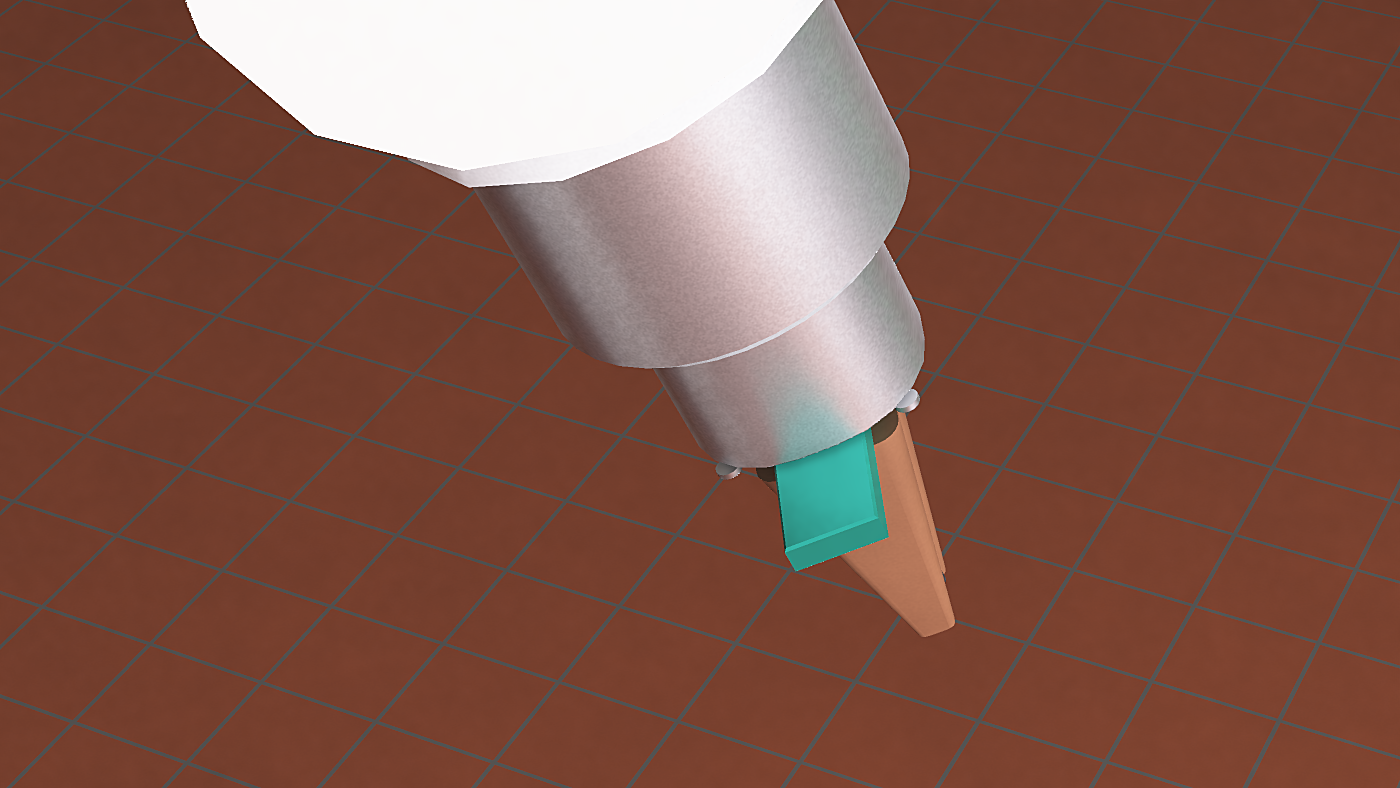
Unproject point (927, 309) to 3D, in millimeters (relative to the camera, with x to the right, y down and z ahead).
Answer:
(98, -37, 1349)

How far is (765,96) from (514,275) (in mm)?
863

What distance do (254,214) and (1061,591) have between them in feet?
1.41

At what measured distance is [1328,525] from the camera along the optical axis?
122.7cm

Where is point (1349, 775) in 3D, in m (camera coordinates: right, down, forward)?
(0.231, 0.136, 1.110)

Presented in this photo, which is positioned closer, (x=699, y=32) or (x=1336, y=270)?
(x=699, y=32)

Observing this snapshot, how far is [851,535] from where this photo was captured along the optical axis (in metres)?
0.55

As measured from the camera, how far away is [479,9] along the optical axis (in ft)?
1.50

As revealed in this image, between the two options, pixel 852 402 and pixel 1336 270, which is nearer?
pixel 852 402

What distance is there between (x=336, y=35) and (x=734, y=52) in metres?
0.06

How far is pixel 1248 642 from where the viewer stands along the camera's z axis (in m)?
1.17

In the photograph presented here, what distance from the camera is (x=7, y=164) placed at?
144.2cm

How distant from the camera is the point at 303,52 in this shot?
17.81 inches

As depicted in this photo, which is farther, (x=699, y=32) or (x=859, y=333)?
(x=859, y=333)

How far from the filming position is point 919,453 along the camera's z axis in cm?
126.4

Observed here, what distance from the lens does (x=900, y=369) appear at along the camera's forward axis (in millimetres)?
564

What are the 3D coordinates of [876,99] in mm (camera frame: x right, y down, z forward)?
(31, -51, 542)

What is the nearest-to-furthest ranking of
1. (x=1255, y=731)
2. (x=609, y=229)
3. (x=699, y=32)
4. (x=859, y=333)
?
(x=699, y=32), (x=609, y=229), (x=859, y=333), (x=1255, y=731)

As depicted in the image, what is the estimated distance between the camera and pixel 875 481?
558 mm

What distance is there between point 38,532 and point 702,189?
756 mm

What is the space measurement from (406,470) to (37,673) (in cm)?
17.8

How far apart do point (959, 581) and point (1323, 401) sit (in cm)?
19.9

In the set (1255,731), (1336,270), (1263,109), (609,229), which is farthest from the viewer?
(1263,109)
